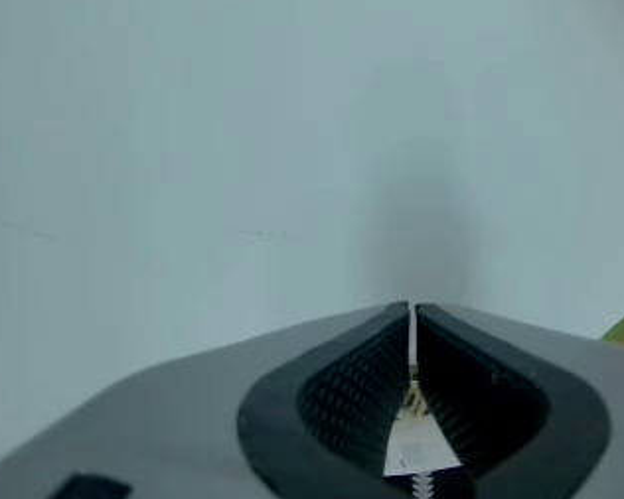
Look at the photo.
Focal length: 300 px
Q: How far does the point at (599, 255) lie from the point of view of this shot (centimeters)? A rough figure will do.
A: Maybe 61 cm.
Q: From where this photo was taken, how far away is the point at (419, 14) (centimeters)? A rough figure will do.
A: Depth: 47 cm.
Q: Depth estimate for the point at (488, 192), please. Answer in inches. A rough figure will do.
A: Approximately 21 in.
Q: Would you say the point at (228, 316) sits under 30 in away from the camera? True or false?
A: True
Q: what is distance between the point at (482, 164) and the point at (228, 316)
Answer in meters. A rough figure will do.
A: I get 0.57 m.
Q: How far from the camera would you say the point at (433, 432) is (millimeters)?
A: Looks like 549 mm.
